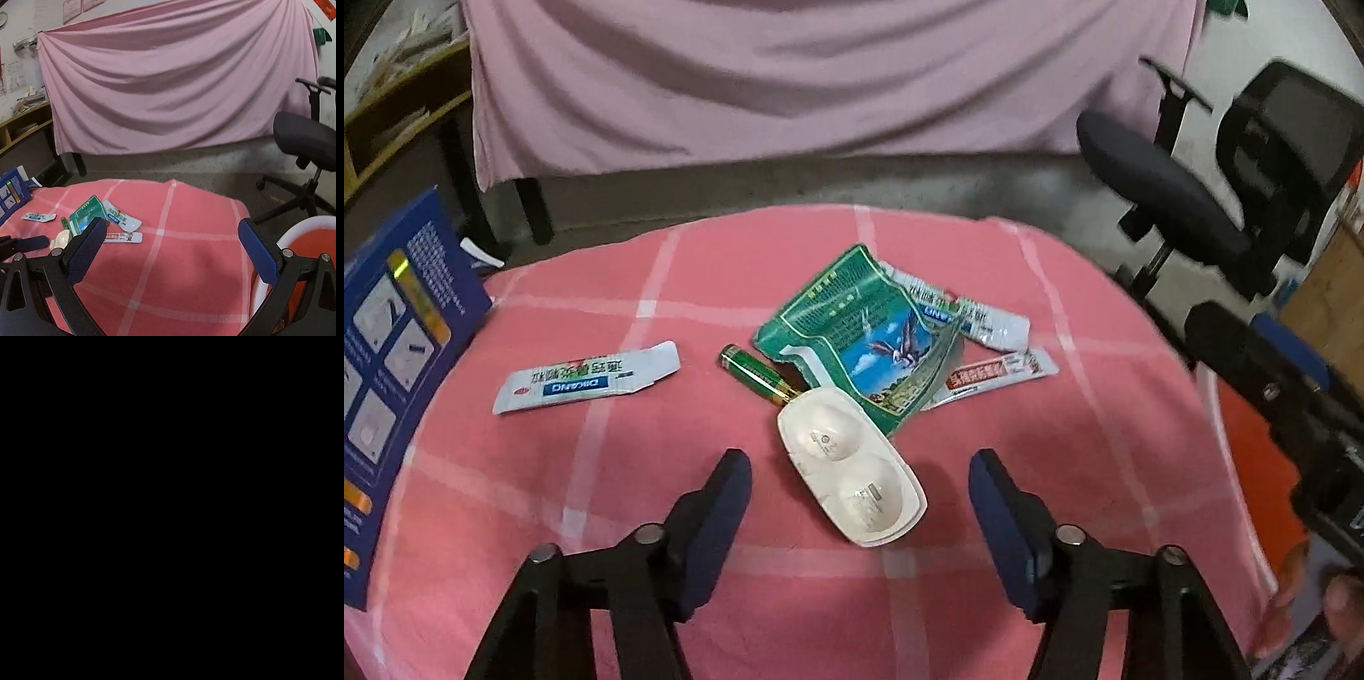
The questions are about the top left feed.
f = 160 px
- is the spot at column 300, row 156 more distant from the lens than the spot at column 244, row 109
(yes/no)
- No
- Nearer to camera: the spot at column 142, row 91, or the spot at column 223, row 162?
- The spot at column 142, row 91
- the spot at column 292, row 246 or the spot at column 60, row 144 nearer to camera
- The spot at column 292, row 246
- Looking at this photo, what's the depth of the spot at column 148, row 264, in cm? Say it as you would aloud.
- Fourteen centimetres
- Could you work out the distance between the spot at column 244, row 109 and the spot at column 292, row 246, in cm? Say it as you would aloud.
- Seventy-nine centimetres
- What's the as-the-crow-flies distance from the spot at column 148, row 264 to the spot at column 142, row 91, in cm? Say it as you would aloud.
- Eighty-six centimetres
